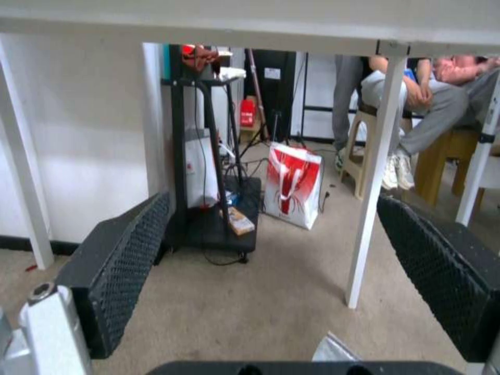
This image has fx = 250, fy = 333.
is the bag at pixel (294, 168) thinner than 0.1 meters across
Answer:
No
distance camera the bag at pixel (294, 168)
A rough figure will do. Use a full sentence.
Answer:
From where the picture was taken, the bag at pixel (294, 168) is about 1.3 meters away.
